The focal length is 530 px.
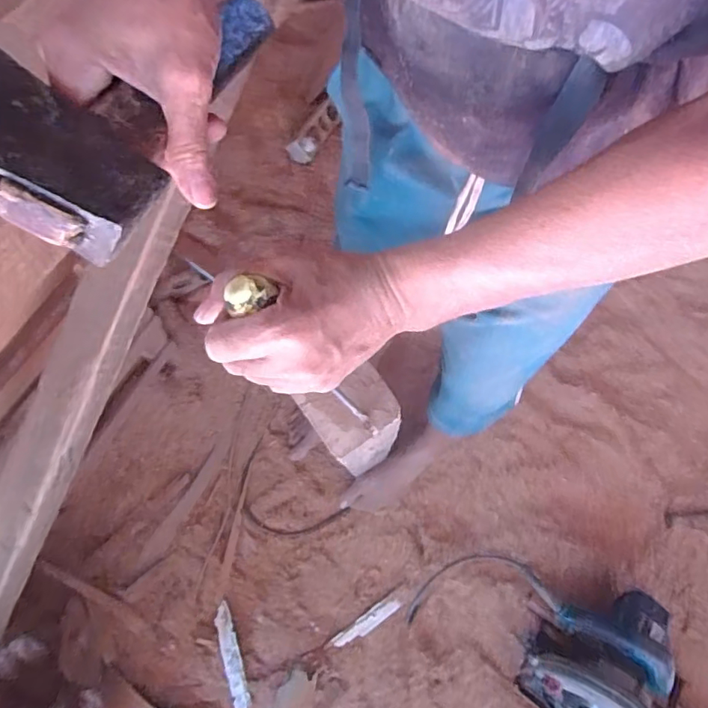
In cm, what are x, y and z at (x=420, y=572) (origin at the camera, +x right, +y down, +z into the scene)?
(11.7, 37.9, 92.5)

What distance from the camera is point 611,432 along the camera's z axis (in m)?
1.018

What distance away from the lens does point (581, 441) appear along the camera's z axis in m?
1.012

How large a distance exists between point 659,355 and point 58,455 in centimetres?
111.3

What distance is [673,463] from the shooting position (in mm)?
996

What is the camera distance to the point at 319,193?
1.217 meters

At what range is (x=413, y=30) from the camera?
33.9cm

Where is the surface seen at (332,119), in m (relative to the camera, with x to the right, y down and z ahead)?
(-0.050, -0.557, 1.252)

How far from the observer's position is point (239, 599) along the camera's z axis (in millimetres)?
892

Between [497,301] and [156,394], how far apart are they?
0.811 metres

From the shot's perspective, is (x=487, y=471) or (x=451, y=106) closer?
(x=451, y=106)

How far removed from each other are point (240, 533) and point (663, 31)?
913 millimetres

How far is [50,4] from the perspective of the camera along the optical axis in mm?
441

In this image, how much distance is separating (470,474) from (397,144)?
0.687m

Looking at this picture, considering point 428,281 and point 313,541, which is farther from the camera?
point 313,541

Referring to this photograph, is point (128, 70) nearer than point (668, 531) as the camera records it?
Yes

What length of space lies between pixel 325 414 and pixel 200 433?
0.603m

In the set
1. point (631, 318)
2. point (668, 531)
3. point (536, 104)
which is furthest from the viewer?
point (631, 318)

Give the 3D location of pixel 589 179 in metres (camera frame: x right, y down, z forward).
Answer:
(0.121, -0.089, 0.268)

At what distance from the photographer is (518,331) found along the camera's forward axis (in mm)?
542

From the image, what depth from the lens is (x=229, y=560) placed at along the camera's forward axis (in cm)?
91.8

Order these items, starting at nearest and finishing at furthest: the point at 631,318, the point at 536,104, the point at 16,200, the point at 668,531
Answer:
1. the point at 16,200
2. the point at 536,104
3. the point at 668,531
4. the point at 631,318

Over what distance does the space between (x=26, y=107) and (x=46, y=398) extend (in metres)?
0.419
